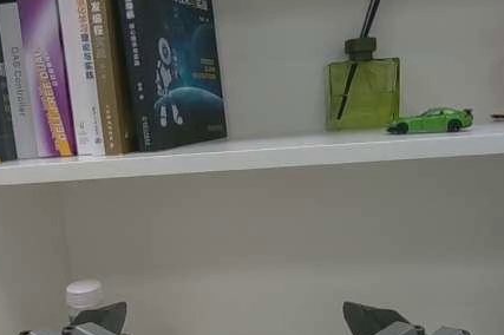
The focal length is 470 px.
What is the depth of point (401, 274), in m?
0.692
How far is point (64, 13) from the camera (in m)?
0.480
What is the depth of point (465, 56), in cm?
62.7
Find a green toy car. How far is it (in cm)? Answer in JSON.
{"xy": [432, 122], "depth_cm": 46.3}
